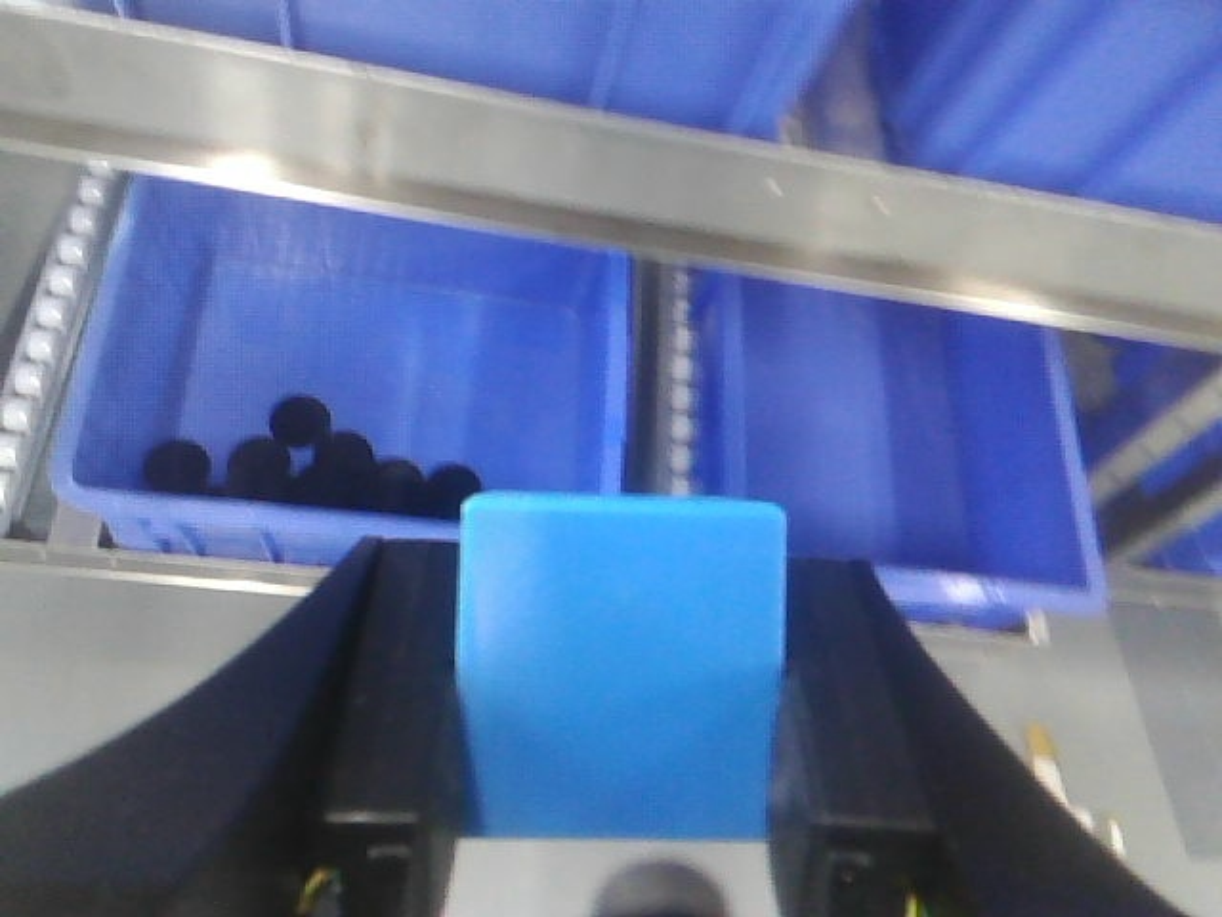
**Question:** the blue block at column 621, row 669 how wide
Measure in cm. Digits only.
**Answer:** 3.4

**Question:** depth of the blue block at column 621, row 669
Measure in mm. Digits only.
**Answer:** 100

